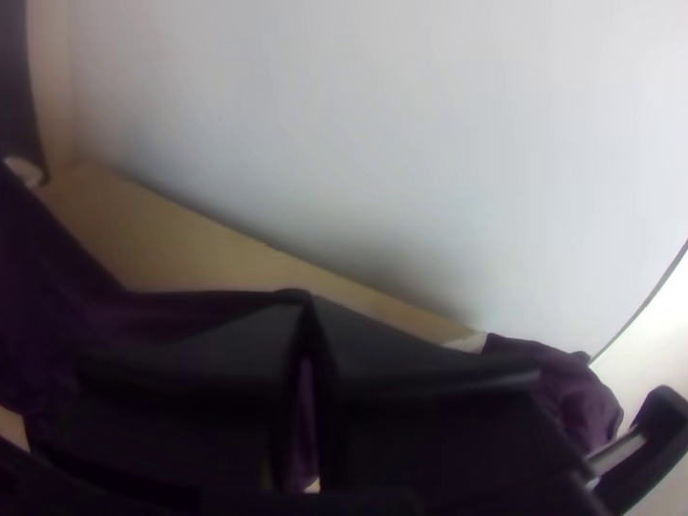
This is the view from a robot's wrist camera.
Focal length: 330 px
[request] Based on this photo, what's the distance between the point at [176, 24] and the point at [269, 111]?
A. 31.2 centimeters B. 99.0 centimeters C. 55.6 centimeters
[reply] A
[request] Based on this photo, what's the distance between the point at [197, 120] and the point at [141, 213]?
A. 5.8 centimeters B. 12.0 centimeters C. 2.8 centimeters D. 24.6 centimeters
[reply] D
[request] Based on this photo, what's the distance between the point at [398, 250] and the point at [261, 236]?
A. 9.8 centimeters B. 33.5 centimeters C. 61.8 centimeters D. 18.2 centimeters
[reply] B
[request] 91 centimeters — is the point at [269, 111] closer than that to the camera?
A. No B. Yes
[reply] B
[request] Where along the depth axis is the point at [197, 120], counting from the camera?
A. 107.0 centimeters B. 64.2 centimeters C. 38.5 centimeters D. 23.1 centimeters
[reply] B
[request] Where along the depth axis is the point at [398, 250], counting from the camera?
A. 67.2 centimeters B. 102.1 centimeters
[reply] A
